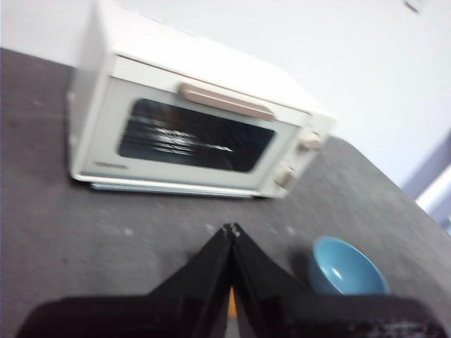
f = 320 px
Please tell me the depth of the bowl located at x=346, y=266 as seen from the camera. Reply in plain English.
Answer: Maybe 0.513m.
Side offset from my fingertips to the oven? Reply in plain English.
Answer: 0.055m left or so.
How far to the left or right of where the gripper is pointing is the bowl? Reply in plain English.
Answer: Just about 0.184m right.
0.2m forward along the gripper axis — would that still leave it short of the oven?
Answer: Yes
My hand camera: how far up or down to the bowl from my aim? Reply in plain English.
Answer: You need 0.254m down.
